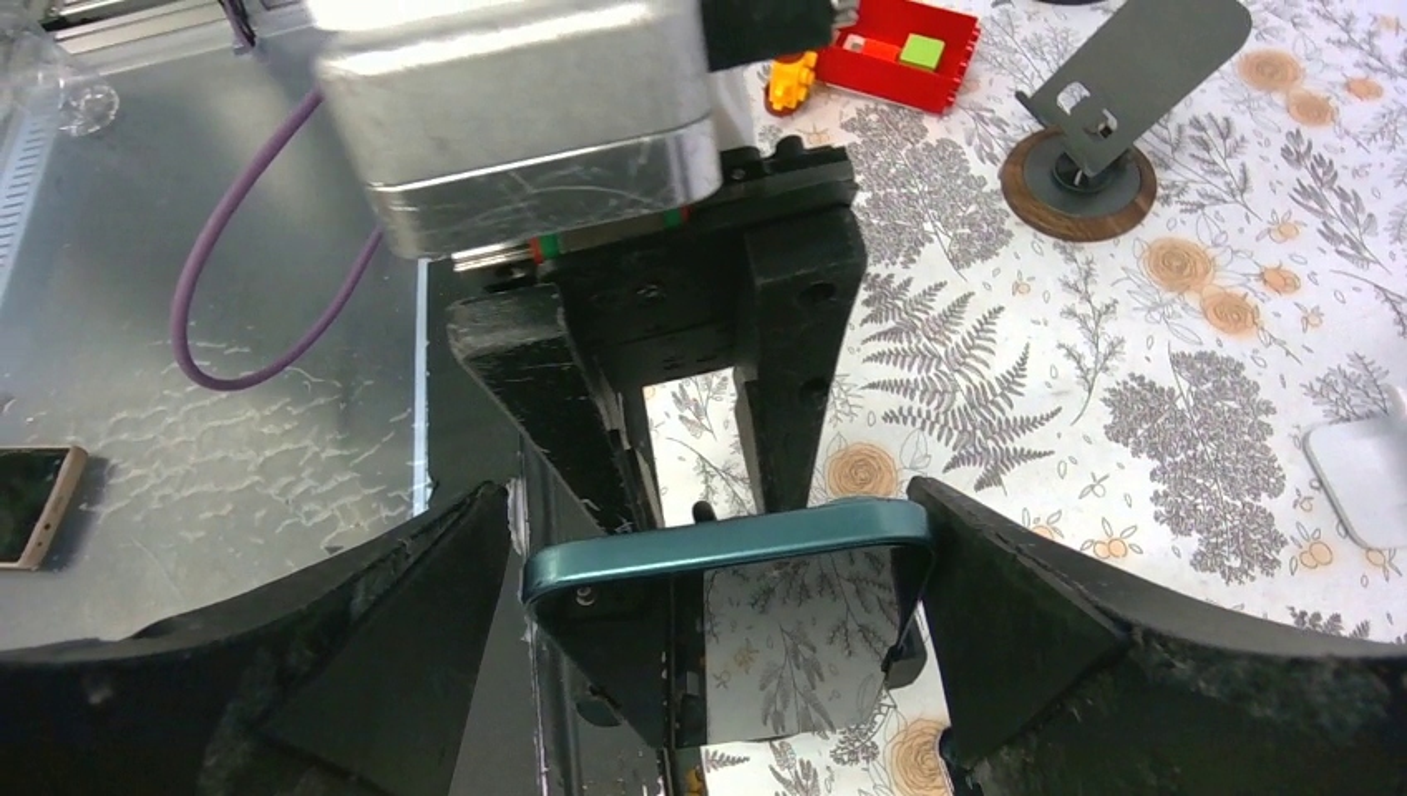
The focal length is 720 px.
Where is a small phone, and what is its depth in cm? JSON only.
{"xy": [42, 471], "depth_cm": 45.5}
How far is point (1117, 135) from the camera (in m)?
0.393
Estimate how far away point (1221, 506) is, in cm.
37.1
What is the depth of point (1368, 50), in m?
0.485
